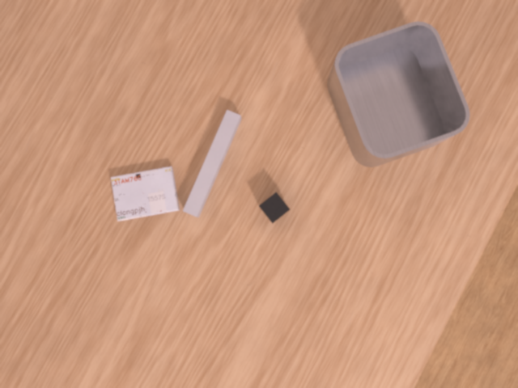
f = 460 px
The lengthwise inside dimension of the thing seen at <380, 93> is 0.094 metres.
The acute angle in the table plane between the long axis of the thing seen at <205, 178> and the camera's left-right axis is 67 degrees.
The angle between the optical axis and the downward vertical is 5 degrees.
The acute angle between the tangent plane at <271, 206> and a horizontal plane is 0 degrees.
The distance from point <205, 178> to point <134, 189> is 0.066 metres.
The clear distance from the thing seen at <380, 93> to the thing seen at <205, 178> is 0.085 metres.
